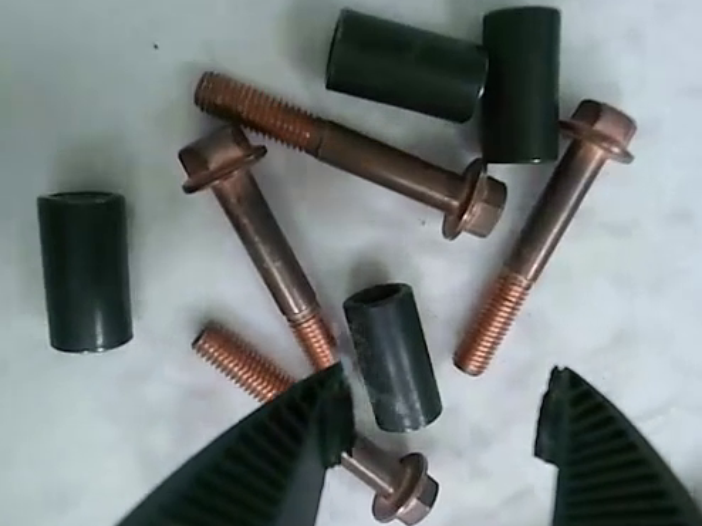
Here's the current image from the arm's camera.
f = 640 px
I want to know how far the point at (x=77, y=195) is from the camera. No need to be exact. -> 6 inches
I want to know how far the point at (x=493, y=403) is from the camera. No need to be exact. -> 7 inches
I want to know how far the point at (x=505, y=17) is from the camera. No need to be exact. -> 6 inches
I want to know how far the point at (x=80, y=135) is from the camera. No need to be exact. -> 6 inches
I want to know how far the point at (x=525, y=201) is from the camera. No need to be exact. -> 6 inches
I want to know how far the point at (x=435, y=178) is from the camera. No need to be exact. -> 6 inches
